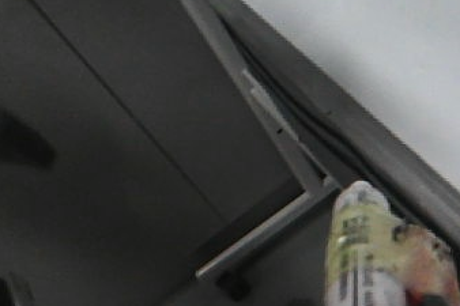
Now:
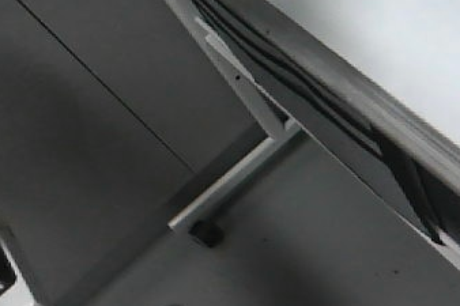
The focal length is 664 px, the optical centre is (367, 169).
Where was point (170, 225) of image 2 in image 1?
[197, 274]
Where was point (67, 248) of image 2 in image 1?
[89, 291]
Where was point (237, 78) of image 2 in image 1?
[279, 132]
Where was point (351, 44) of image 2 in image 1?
[428, 139]
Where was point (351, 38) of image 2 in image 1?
[429, 133]
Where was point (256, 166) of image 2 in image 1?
[289, 220]
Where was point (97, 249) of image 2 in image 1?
[119, 294]
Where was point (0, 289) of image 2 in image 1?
out of view
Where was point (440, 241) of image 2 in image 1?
out of view
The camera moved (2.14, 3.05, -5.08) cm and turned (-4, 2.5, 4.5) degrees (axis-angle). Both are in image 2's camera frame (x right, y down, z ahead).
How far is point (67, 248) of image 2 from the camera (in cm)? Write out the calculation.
In image 1: (89, 291)
Lens distortion: small
With the camera's turn undone = (89, 291) rotated by (4, -2.5, -4.5) degrees = (67, 268)
Parallax in y = 268 - 248 = 20 px
Pixels from centre = 268 - 169 = 99 px
Depth = (focal length × move down - pixels from centre × move ahead) / parallax = (664 × 3.05 - 99 × (-5.08)) / 20 = (2025.2 - (-502.92)) / 20 = 2528.12 / 20 = 126.4 cm
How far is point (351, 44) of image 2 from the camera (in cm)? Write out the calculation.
In image 1: (428, 139)
Lens distortion: small
With the camera's turn undone = (428, 139) rotated by (4, -2.5, -4.5) degrees = (395, 89)
Parallax in y = 89 - 44 = 45 px
Pixels from centre = 89 - 169 = -80 px
Depth = (focal length × move down - pixels from centre × move ahead) / parallax = (664 × 3.05 - (-80) × (-5.08)) / 45 = (2025.2 - 406.4) / 45 = 1618.8 / 45 = 36.0 cm
